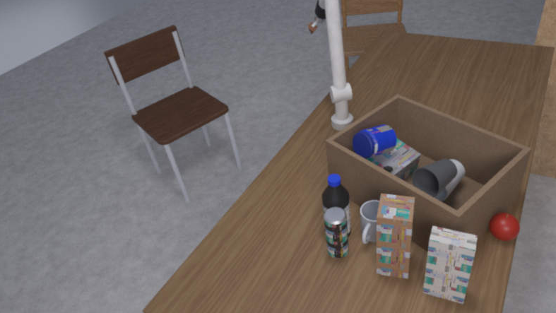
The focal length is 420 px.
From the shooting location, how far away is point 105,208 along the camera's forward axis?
257.0 cm

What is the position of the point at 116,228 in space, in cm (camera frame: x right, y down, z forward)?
(-90.8, 40.7, 242.1)

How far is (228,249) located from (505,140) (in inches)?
29.54

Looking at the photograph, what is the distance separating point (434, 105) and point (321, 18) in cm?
49.8

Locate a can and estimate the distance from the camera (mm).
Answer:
[336,232], 969 mm

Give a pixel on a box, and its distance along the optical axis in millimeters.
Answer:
[394, 234], 879 millimeters

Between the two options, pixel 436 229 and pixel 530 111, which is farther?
pixel 530 111

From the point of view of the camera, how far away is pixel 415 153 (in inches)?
46.73

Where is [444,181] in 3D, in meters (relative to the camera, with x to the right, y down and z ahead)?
(0.398, 0.059, 0.993)

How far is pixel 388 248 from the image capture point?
0.912 meters

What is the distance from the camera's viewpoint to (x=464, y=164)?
1163mm

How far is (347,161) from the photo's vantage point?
1.091 meters

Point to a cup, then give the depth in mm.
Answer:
(429,179), 1061 mm

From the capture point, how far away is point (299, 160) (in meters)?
1.345

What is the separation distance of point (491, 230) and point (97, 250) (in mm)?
2014

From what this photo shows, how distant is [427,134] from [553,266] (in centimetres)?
113.6

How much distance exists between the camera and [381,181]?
3.339 ft

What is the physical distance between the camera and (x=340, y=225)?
0.954 m
